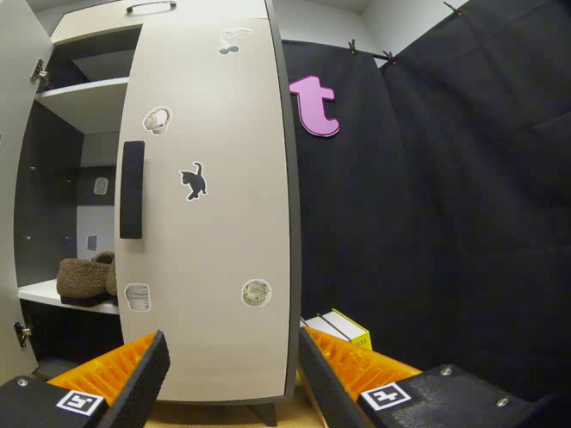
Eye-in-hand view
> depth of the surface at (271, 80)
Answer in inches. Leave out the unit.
15.7
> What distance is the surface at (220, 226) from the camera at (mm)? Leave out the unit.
362
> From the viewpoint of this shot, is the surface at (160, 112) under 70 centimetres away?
Yes.
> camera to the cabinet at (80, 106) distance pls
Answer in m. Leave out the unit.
0.424
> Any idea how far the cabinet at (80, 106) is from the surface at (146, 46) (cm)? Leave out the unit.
22.3
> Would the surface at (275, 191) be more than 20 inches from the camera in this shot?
No.
